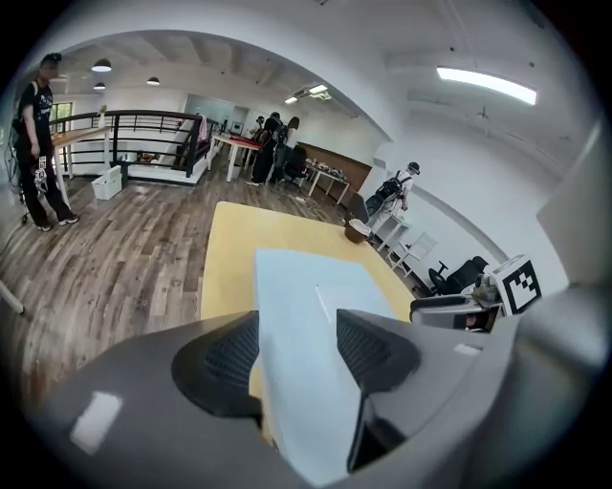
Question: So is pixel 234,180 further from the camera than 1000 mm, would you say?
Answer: Yes.

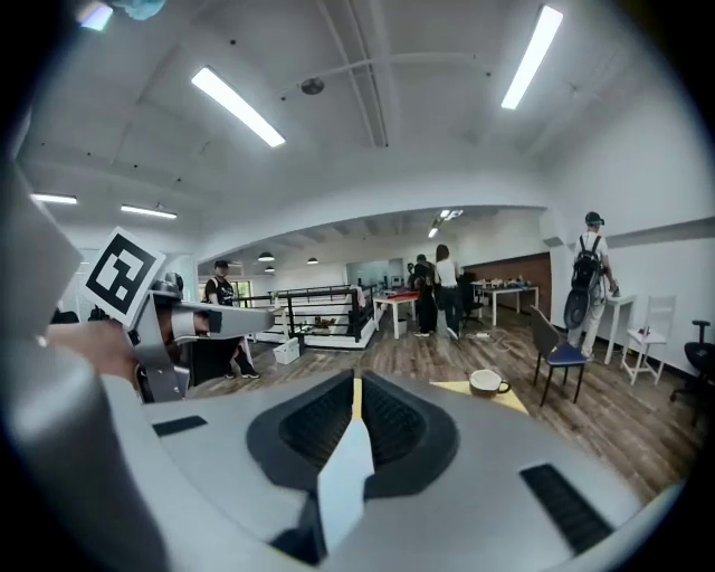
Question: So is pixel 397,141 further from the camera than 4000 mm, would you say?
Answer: No.

